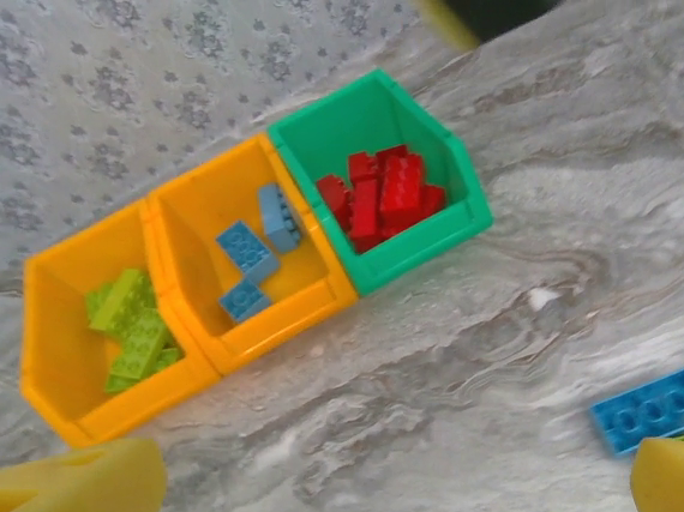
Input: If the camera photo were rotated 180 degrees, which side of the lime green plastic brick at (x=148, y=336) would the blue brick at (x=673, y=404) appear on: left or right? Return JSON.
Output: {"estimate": "left"}
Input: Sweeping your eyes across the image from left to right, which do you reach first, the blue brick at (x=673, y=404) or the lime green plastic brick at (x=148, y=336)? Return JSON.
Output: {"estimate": "the lime green plastic brick"}
